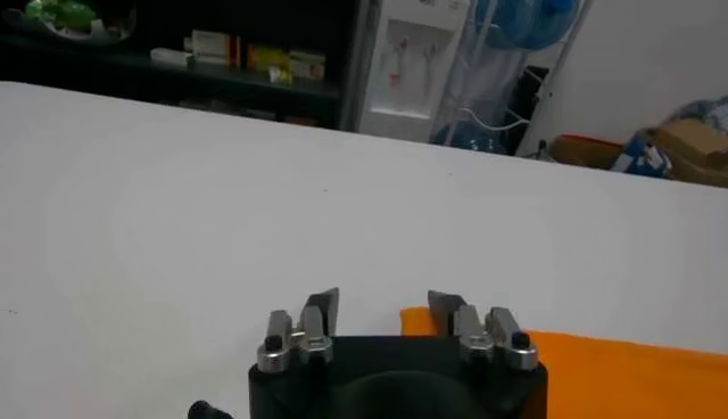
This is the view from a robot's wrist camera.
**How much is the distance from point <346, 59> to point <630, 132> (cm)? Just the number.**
148

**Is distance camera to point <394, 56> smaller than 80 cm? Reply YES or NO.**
NO

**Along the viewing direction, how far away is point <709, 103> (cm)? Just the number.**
174

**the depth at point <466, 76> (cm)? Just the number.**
153

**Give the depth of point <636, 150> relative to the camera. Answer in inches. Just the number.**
68

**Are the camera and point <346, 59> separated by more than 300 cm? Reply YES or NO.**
NO

